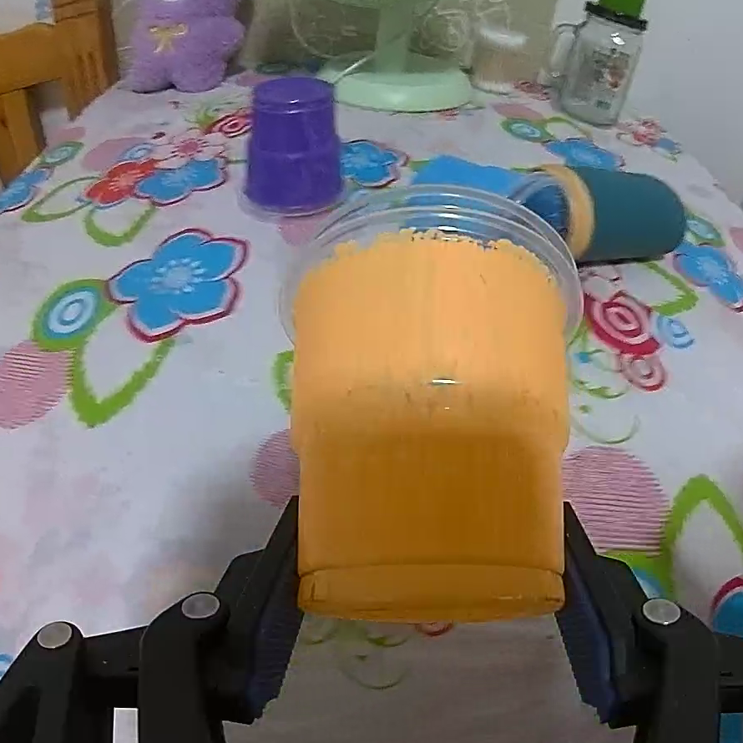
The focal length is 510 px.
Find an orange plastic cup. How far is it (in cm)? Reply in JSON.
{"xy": [430, 427], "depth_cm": 8.5}
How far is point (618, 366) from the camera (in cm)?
26.4
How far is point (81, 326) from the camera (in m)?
0.23
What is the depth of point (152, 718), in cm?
4.9
